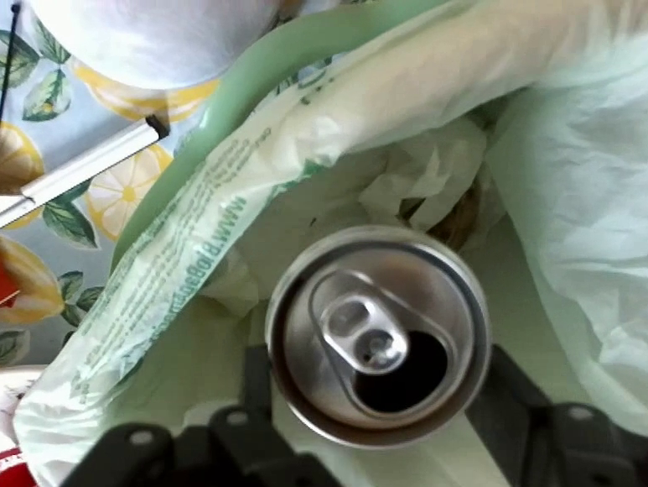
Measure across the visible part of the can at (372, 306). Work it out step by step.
Physical span ≈ 5.7 cm
Opposite edges: (355, 228), (402, 445)
Apparent span = √((402 − 355)² + (445 − 228)²) = 222 px
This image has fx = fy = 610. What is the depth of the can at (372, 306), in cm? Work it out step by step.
Distance = focal length × physical span / apparent span = 610 × 5.7 / 222 = 15.7 cm
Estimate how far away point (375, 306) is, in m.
0.150
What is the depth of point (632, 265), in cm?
23.1
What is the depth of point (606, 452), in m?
0.105
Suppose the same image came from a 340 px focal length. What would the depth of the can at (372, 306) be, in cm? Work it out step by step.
Distance = focal length × physical span / apparent span = 340 × 5.7 / 222 = 8.7 cm
